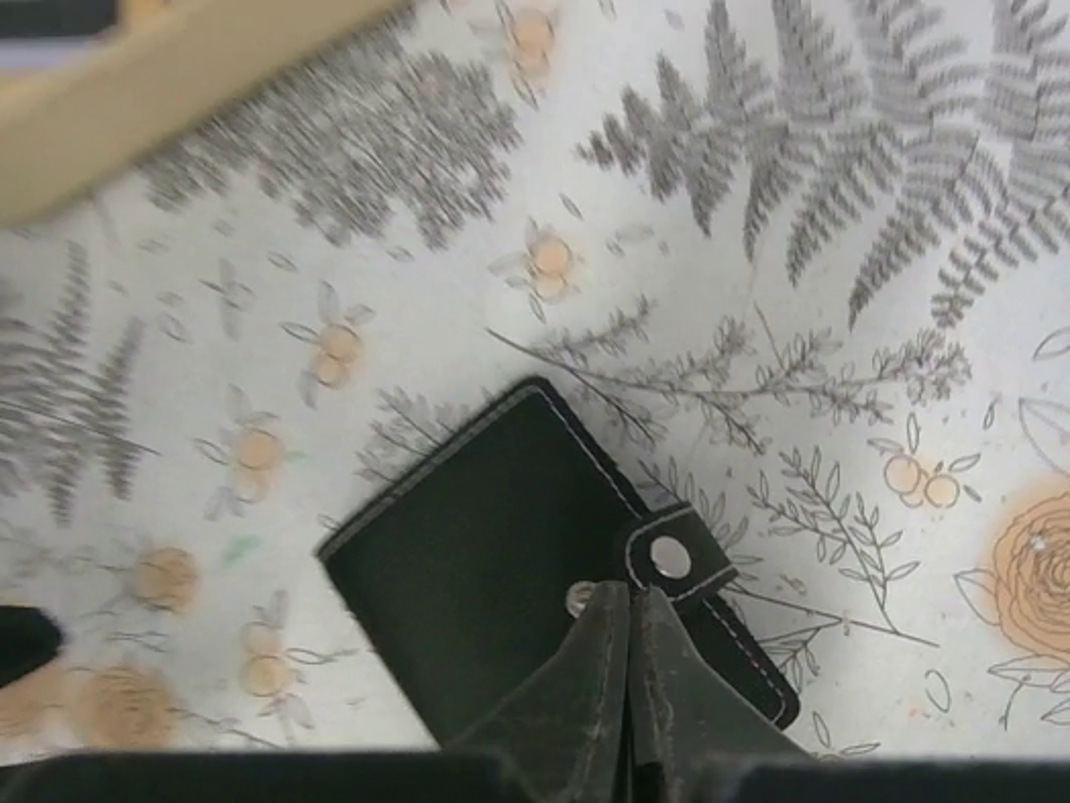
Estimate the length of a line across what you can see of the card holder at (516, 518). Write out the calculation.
Actual size ~ 8.4 cm
Edge pixels: (421, 713), (701, 521)
Size in pixels = sqrt((701 - 421)**2 + (713 - 521)**2) = 340 px
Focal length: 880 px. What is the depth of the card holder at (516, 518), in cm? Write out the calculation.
Depth = focal length * actual size / size in pixels = 880 * 8.4 / 340 = 21.7 cm
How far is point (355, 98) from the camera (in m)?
0.233
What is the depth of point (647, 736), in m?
0.085
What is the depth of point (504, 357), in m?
0.229
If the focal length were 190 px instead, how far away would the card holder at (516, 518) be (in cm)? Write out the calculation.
Depth = focal length * actual size / size in pixels = 190 * 8.4 / 340 = 4.7 cm
